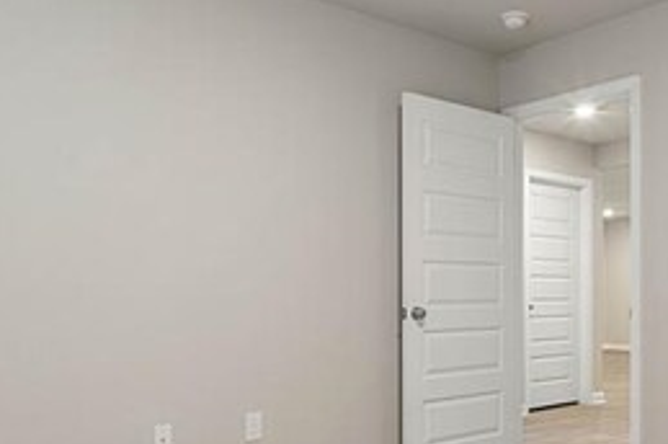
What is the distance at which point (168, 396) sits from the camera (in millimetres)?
3234

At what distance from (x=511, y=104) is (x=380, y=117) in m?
0.95

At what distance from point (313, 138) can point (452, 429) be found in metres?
1.72

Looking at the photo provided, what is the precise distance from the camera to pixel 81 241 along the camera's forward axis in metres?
3.09

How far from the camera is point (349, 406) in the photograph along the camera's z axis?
3.77 m

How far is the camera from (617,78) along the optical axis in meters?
3.80

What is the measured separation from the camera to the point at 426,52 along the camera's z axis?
4.29m

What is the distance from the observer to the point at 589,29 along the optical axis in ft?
13.1

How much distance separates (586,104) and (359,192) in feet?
4.44

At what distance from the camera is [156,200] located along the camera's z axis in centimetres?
329

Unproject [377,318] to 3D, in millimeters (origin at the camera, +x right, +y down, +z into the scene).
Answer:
(247, 516, 3922)

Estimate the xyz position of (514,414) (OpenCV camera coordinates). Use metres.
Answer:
(1.09, 1.15, 4.28)

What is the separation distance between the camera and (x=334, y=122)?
3.88 metres

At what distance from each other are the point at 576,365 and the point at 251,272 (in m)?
4.45

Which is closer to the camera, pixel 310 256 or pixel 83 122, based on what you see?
pixel 83 122

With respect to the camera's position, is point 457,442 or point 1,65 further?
point 457,442

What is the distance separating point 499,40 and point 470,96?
362 millimetres

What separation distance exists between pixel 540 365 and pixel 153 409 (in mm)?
4338

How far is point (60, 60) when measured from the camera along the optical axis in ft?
10.2

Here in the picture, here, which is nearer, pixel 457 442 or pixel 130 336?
pixel 130 336

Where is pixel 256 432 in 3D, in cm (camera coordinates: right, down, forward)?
(-34, 97, 345)
